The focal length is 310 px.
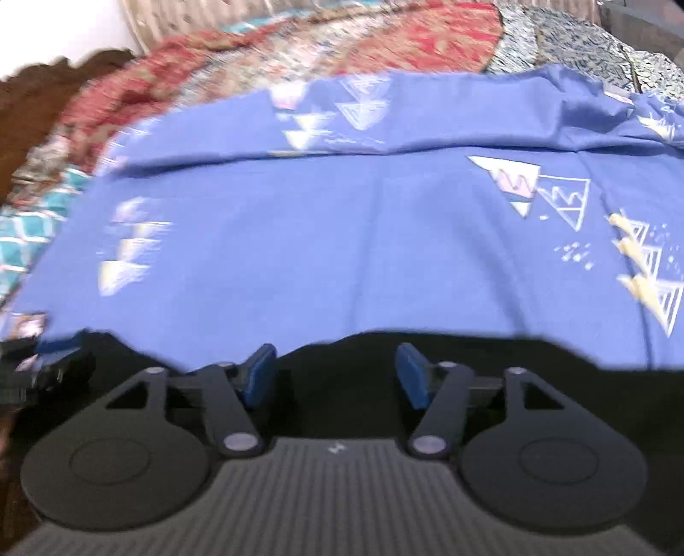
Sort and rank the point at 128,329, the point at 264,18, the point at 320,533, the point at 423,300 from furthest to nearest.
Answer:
1. the point at 264,18
2. the point at 128,329
3. the point at 423,300
4. the point at 320,533

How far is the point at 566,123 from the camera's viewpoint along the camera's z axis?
0.987ft

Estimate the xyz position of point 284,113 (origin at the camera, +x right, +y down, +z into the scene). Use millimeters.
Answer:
(-80, -266, 474)

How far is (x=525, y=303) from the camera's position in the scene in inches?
7.58

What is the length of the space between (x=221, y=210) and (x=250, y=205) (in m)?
0.043

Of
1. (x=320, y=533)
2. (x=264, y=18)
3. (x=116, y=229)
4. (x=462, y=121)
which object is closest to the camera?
(x=320, y=533)

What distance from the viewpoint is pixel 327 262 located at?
0.931ft

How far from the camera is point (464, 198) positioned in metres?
0.288

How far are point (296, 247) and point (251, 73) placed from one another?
45.7 cm

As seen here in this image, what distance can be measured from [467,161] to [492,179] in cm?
4.5

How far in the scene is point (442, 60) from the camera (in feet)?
1.322

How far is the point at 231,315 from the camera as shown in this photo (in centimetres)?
27.0

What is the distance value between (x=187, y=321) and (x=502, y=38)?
703 millimetres

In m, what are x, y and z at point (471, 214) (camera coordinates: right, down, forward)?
(0.127, -0.056, 0.271)

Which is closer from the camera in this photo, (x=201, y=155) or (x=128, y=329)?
(x=128, y=329)

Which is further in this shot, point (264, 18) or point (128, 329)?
point (264, 18)

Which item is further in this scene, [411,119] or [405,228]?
[411,119]

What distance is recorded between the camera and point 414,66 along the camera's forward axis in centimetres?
41.4

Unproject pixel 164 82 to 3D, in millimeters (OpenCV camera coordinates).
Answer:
(-488, -557, 702)

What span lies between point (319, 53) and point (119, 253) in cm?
47.9

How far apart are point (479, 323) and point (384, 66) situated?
0.432 metres

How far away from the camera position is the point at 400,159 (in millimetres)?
368

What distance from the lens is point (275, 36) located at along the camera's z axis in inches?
31.03
